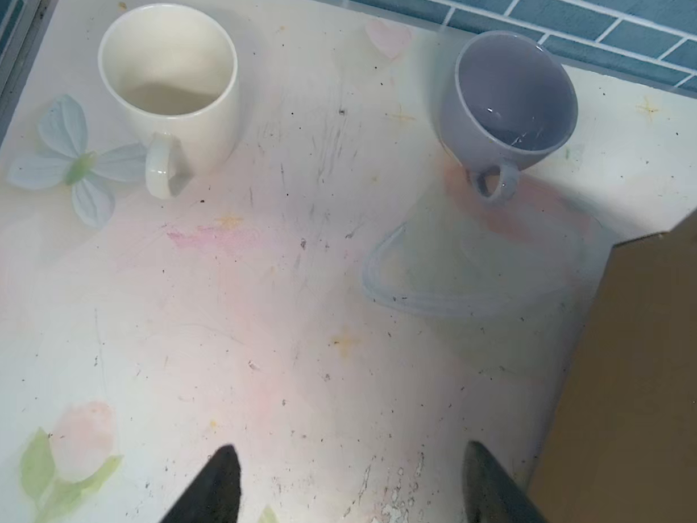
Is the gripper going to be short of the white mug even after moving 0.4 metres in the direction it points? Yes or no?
no
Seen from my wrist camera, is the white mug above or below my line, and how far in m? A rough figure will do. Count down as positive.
-0.07
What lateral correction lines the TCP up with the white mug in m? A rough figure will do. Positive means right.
-0.13
